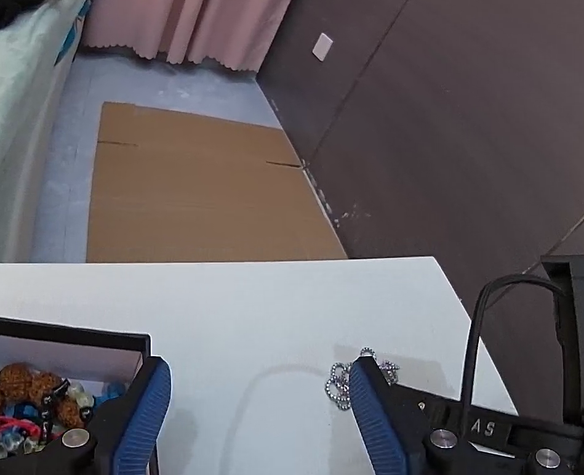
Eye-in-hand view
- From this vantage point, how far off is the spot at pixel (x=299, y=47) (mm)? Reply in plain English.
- Seen from the camera, the spot at pixel (x=299, y=47) lies at a depth of 1352 mm.
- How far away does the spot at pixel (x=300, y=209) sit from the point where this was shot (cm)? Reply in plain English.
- Seen from the camera, the spot at pixel (x=300, y=209) lies at a depth of 112.1 cm.
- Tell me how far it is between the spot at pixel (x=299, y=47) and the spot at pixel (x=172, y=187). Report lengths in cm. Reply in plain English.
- The estimated distance from the spot at pixel (x=172, y=187) to the spot at pixel (x=299, y=47) is 80.7 cm.
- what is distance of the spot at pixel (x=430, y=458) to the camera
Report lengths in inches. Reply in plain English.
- In camera coordinates, the spot at pixel (x=430, y=458) has a depth of 2.6 in.
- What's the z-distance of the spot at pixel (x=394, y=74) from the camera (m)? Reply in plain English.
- The camera is separated from the spot at pixel (x=394, y=74) by 0.935 m.
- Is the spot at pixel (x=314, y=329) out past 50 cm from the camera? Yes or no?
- No.
